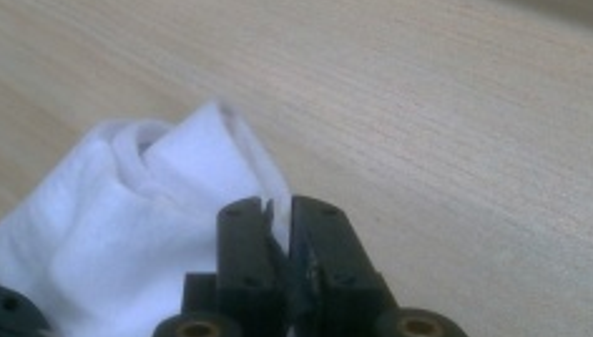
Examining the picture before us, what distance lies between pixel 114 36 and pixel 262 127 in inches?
2.56

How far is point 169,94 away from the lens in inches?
6.39

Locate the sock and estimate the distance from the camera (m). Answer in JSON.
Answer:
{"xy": [109, 232], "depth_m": 0.093}

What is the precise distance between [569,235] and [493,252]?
15 mm

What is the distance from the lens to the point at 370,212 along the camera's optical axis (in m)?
0.134

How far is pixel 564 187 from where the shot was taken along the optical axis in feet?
0.410

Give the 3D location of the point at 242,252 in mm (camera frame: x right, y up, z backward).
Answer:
(-8, -12, -76)

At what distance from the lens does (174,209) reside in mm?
93

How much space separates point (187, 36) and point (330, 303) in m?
0.119

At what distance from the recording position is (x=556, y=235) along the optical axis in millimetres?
122

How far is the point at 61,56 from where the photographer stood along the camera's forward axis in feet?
0.591

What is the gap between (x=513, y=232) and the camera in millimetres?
125

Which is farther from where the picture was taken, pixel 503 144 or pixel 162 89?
pixel 162 89

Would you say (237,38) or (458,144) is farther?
(237,38)

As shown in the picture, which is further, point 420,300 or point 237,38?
point 237,38

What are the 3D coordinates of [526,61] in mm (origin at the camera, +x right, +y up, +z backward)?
(53, 24, -136)

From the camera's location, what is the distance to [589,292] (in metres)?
0.117

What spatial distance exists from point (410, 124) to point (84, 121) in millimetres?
99
